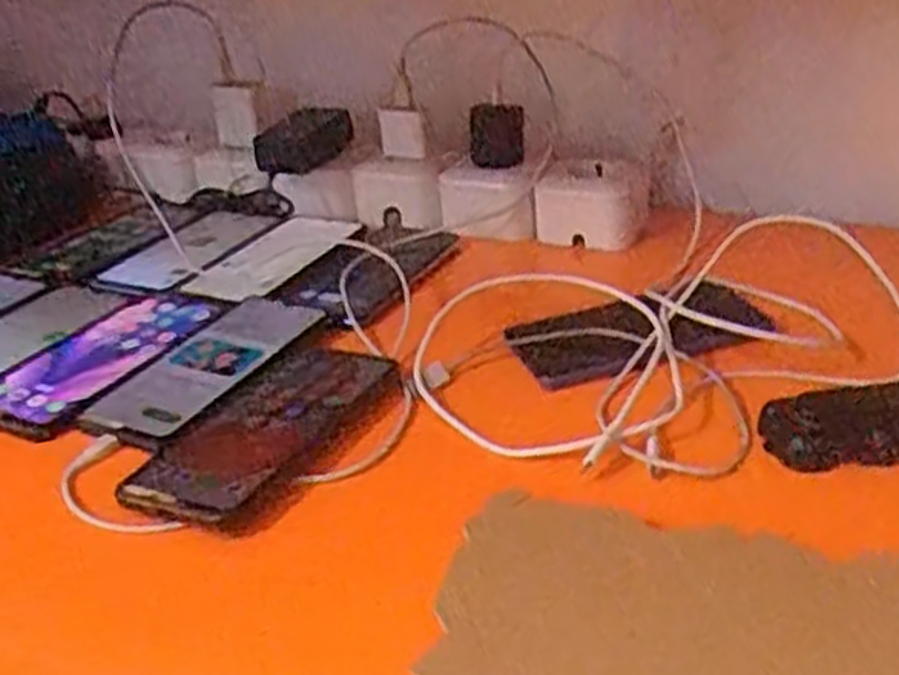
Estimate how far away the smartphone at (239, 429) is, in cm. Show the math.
Edge pixels: (117, 499), (397, 366)
Physical span across the line of sight ≈ 18.0 cm
Span in the image = √((397 − 117)² + (499 − 366)²) = 310 px
Focal length ≈ 1010 px
Depth = focal length × physical span ÷ span in the image = 1010 × 18.0 ÷ 310 = 58.6 cm
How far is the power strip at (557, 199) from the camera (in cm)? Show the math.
Edge pixels: (275, 189), (650, 189)
Physical span across the line of sight ≈ 31.4 cm
Span in the image = 650 − 275 = 375 px
Depth = focal length × physical span ÷ span in the image = 1010 × 31.4 ÷ 375 = 84.6 cm
